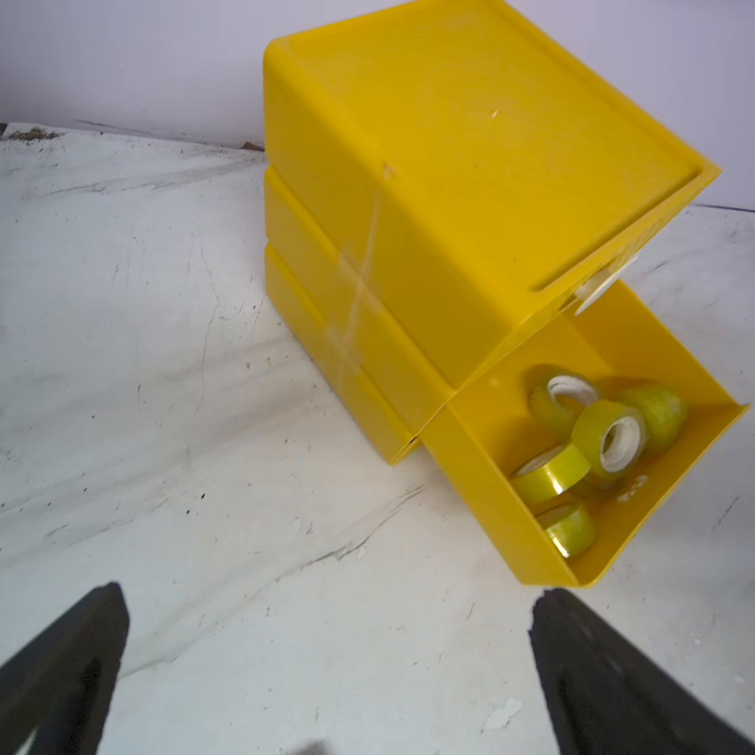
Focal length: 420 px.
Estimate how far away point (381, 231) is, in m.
0.225
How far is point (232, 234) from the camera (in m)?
0.466
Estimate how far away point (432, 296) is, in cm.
21.4
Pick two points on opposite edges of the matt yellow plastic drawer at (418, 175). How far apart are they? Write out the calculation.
True span ≈ 19.2 cm
Edge pixels: (334, 246), (567, 53)
Span in pixels = √((567 - 334)² + (246 - 53)²) = 303 px
